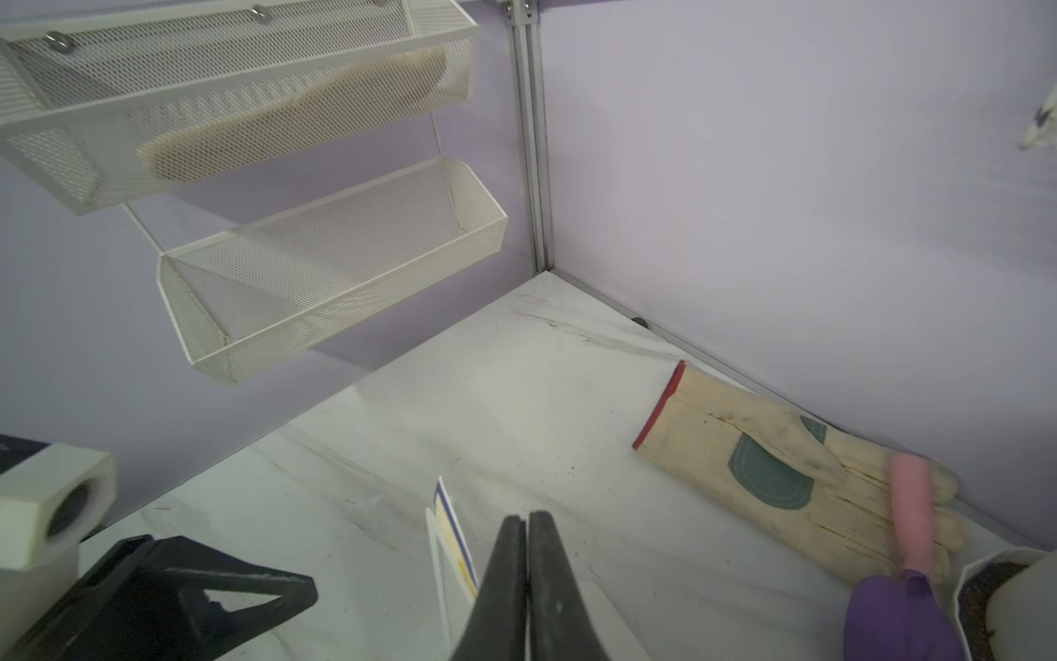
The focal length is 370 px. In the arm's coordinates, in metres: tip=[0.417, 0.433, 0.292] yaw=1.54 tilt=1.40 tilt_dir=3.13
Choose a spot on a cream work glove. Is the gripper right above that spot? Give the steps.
Cream work glove: at (743, 441)
Spot straight below the gripper: below the picture
Offset right in the picture ≈ 0.204 m
Offset up in the picture ≈ 0.195 m
Picture right, in the arm's axes = (cos(yaw), sin(yaw)) = (cos(1.54), sin(1.54)) = (0.031, 1.000)
Picture up, in the arm's axes = (-sin(yaw), cos(yaw)) = (-1.000, 0.031)
Move = offset right * picture right + offset up * picture up = 0.204 * (0.031, 1.000) + 0.195 * (-1.000, 0.031) = (-0.189, 0.210) m
New position = tip + move = (0.417, 0.433) + (-0.189, 0.210) = (0.228, 0.643) m
Distance to move = sqrt((-0.189)^2 + 0.210^2) = 0.283 m
Lined up (within 0.02 m)? 0.283 >= 0.02, so no
